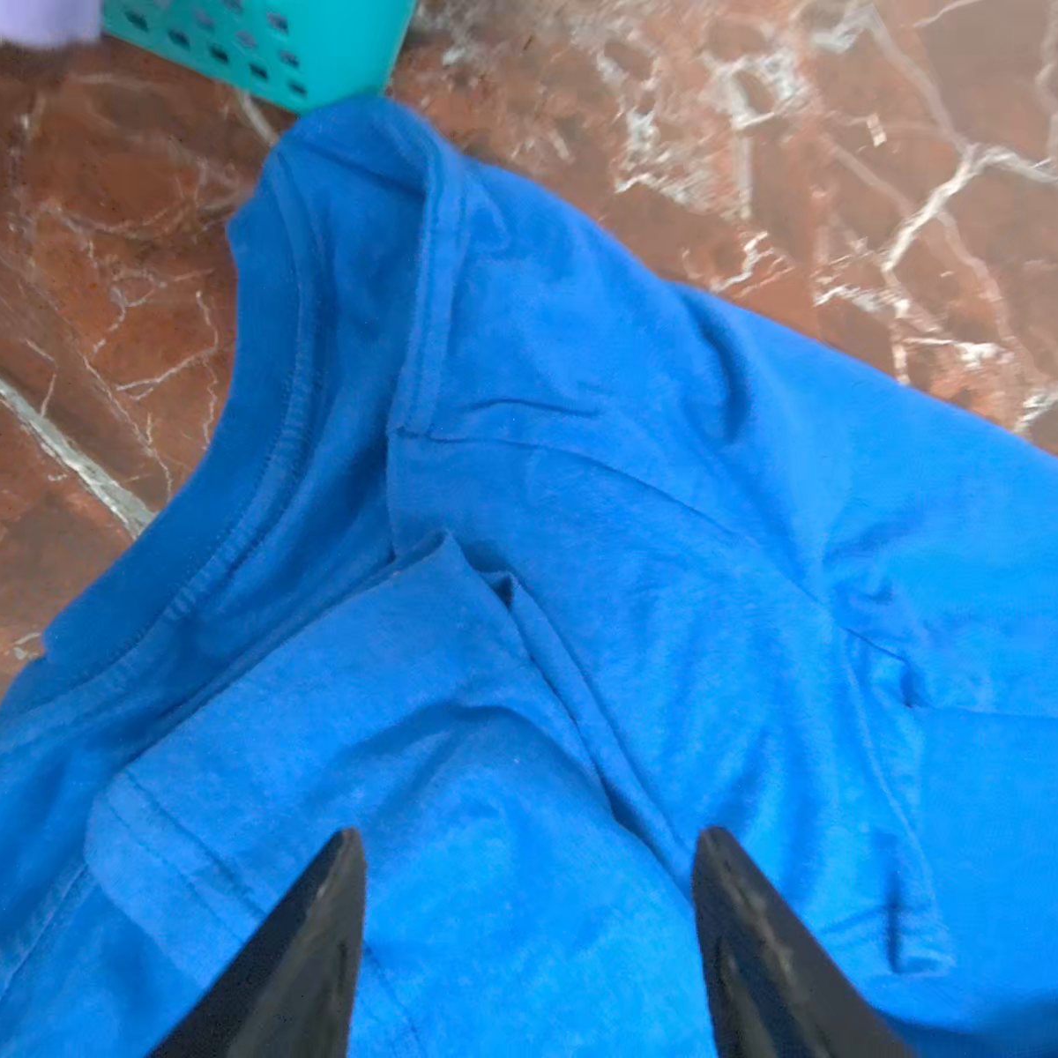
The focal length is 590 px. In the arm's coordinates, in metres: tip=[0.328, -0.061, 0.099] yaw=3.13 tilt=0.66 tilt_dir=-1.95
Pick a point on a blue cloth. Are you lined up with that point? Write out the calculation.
Blue cloth: at (577, 578)
Where the gripper would land if lowered straight down: (461, 772)
Gap right in the image ≈ 0.040 m
Gap up in the image ≈ 0.048 m
Image right, in the arm's axes = (cos(yaw), sin(yaw)) = (cos(3.13), sin(3.13)) = (-1.000, 0.012)
Image up, in the arm's axes = (-sin(yaw), cos(yaw)) = (-0.012, -1.000)
Move = gap right × image right + gap up × image up = 0.040 × (-1.000, 0.012) + 0.048 × (-0.012, -1.000) = (-0.041, -0.048) m
New position = tip + move = (0.328, -0.061) + (-0.041, -0.048) = (0.287, -0.109) m
Distance to move = √((-0.041)² + (-0.048)²) = 0.063 m
Lined up (within 0.02 m)? 0.063 ≥ 0.02, so no
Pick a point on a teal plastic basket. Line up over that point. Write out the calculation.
Teal plastic basket: at (308, 53)
Where the gripper would land if lowered straight down: (461, 772)
Gap right in the image ≈ -0.043 m
Gap up in the image ≈ 0.171 m
Image right, in the arm's axes = (cos(yaw), sin(yaw)) = (cos(3.13), sin(3.13)) = (-1.000, 0.012)
Image up, in the arm's axes = (-sin(yaw), cos(yaw)) = (-0.012, -1.000)
Move = gap right × image right + gap up × image up = -0.043 × (-1.000, 0.012) + 0.171 × (-0.012, -1.000) = (0.041, -0.172) m
New position = tip + move = (0.328, -0.061) + (0.041, -0.172) = (0.369, -0.233) m
Distance to move = √(0.041² + (-0.172)²) = 0.177 m
Lined up to begin with (within 0.02 m)? 0.177 ≥ 0.02, so no
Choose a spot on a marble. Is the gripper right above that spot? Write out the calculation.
Marble: at (984, 189)
Where the gripper would land if lowered straight down: (461, 772)
Gap right in the image ≈ 0.237 m
Gap up in the image ≈ 0.213 m
Image right, in the arm's axes = (cos(yaw), sin(yaw)) = (cos(3.13), sin(3.13)) = (-1.000, 0.012)
Image up, in the arm's axes = (-sin(yaw), cos(yaw)) = (-0.012, -1.000)
Move = gap right × image right + gap up × image up = 0.237 × (-1.000, 0.012) + 0.213 × (-0.012, -1.000) = (-0.240, -0.210) m
New position = tip + move = (0.328, -0.061) + (-0.240, -0.210) = (0.088, -0.271) m
Distance to move = √((-0.240)² + (-0.210)²) = 0.319 m
Lined up (within 0.02 m)? 0.319 ≥ 0.02, so no
